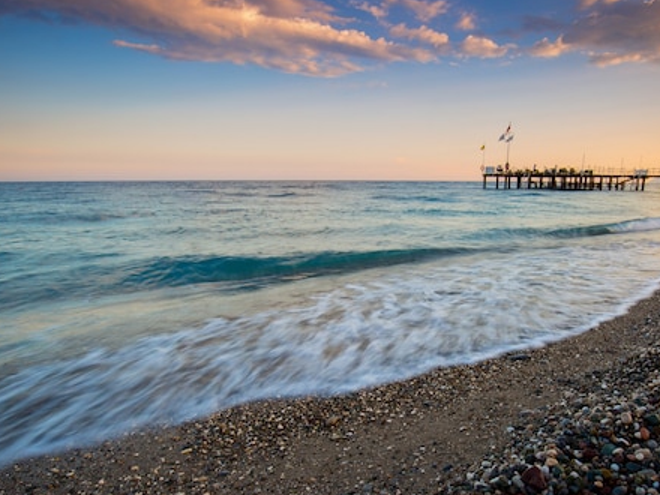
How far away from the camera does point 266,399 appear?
17.0ft

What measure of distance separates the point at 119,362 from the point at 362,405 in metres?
3.99

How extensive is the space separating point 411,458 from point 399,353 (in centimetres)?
274

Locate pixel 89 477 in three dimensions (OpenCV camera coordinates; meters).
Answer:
(-2.08, 2.02, 4.00)

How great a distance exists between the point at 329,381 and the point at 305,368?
582 millimetres

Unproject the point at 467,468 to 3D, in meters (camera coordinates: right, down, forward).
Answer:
(1.08, 1.73, 3.25)

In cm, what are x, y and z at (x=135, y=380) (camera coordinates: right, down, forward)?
(-256, 179, 611)

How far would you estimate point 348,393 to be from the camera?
5.13 meters

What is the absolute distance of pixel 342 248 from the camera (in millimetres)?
17578

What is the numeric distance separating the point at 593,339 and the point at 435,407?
3.13 m

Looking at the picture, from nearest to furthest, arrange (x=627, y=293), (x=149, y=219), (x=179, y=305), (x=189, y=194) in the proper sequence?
(x=627, y=293)
(x=179, y=305)
(x=149, y=219)
(x=189, y=194)

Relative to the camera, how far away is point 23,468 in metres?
4.34

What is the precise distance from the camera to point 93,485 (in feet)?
12.7

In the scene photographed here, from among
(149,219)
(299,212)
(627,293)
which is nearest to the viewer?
(627,293)

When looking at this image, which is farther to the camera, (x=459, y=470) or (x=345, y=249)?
(x=345, y=249)

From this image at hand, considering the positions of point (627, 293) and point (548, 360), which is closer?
point (548, 360)

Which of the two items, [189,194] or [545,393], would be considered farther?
[189,194]

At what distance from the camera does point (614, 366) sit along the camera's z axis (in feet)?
15.2

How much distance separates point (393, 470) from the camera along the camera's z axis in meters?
3.44

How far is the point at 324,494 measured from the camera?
3313mm

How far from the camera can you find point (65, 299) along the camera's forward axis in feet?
37.2

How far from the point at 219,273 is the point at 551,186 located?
7389 cm

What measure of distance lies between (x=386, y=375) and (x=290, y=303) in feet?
14.4
